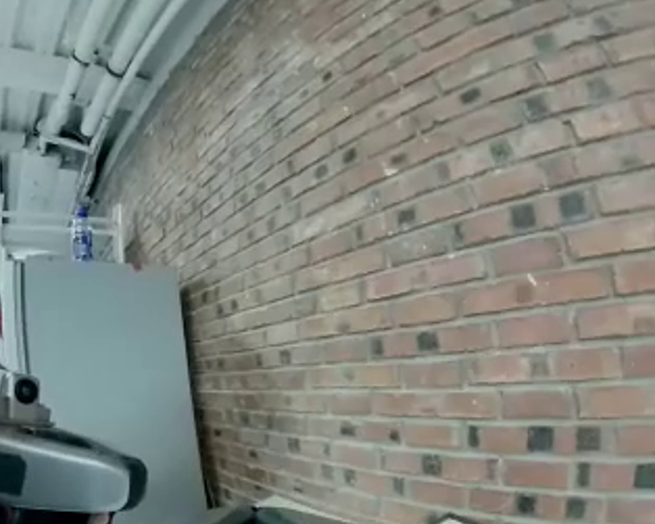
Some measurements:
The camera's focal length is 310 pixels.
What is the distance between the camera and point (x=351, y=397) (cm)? 64.6cm
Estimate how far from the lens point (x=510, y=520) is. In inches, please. 16.1in
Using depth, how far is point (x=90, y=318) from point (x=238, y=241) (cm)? 49.9cm
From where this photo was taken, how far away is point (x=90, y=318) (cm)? 73.4cm
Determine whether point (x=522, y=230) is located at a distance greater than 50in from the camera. no
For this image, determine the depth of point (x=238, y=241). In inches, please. 37.2in
